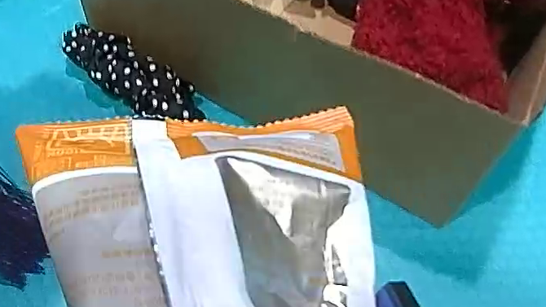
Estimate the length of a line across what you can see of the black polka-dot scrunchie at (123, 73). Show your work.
Real size ≈ 2.7 cm
Edge pixels: (117, 98), (148, 57)
Size in pixels = √((148 - 117)² + (98 - 57)²) = 51 px
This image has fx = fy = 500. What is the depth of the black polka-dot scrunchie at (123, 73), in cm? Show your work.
Distance from the camera = focal length · real size / size in pixels = 500 · 2.7 / 51 = 26.5 cm
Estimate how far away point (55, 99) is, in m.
0.273
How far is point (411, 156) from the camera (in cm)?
20.7
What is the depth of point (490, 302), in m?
0.216
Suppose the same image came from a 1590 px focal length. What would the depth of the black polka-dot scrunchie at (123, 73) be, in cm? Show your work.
Distance from the camera = focal length · real size / size in pixels = 1590 · 2.7 / 51 = 84.2 cm
